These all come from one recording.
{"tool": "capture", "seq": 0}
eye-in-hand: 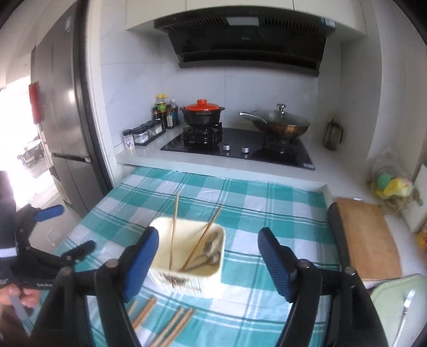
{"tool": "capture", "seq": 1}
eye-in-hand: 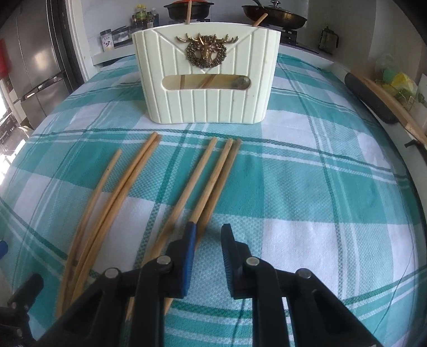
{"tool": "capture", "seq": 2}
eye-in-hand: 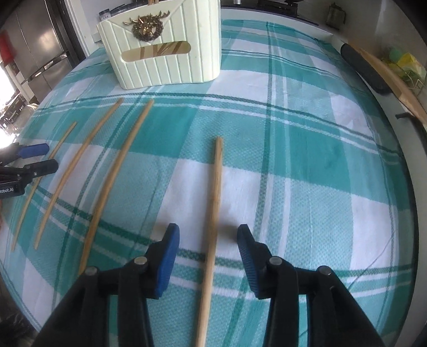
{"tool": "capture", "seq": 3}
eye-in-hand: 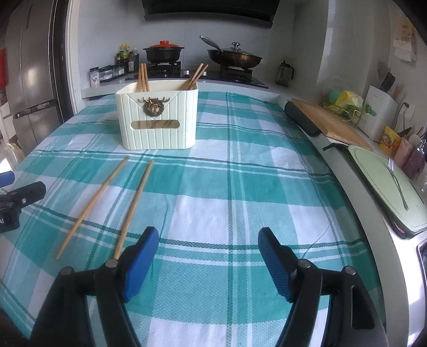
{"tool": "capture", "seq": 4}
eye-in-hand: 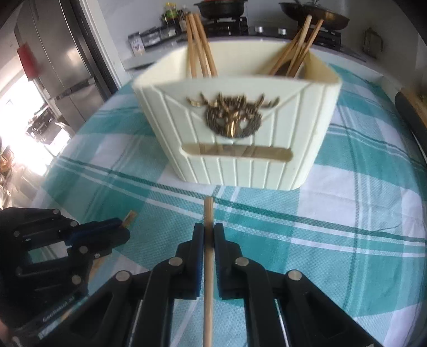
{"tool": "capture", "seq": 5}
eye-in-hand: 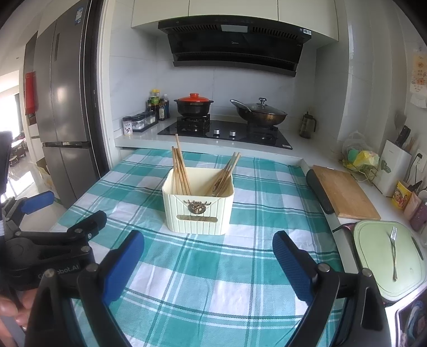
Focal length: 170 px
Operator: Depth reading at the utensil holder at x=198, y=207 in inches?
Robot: 14.4 inches
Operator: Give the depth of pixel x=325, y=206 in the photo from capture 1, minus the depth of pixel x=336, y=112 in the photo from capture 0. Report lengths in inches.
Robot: -28.4 inches
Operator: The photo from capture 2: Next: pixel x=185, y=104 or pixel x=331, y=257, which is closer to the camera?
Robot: Pixel x=331, y=257
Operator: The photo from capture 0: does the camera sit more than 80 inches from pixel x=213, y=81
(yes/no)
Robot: No
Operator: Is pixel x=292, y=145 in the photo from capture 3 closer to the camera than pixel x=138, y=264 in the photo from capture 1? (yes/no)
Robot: No
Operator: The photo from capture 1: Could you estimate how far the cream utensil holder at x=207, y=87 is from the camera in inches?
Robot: 6.7 inches
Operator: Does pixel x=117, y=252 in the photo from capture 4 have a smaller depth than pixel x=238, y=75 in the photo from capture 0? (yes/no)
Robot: Yes
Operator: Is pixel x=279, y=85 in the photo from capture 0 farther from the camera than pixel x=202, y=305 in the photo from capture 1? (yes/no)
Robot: Yes
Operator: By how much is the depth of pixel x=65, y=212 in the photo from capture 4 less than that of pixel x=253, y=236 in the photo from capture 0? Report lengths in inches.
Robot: 10.0 inches
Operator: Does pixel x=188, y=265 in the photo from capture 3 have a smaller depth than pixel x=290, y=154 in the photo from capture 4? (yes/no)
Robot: No
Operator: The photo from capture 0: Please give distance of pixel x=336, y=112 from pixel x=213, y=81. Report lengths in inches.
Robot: 33.7 inches
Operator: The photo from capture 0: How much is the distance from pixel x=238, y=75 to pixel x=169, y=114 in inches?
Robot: 21.1 inches
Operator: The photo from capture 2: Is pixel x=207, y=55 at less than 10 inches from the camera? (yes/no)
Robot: Yes
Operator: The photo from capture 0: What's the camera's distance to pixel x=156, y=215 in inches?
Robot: 20.7 inches
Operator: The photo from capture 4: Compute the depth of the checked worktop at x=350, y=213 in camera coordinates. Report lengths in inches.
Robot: 5.6 inches
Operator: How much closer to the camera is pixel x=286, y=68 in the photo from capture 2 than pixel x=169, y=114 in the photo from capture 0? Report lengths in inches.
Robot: 34.9 inches
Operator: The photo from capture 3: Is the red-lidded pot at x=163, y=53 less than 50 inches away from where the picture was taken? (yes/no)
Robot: Yes
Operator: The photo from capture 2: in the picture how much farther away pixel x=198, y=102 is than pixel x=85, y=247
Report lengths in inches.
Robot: 3.1 inches
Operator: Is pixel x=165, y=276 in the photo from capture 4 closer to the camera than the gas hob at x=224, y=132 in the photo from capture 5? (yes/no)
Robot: Yes
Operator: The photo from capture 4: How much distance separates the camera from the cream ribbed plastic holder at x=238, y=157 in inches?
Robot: 5.8 inches
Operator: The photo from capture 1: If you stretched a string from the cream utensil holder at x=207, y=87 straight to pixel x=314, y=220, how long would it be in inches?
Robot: 6.8 inches
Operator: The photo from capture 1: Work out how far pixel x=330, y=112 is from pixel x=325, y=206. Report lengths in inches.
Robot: 8.4 inches
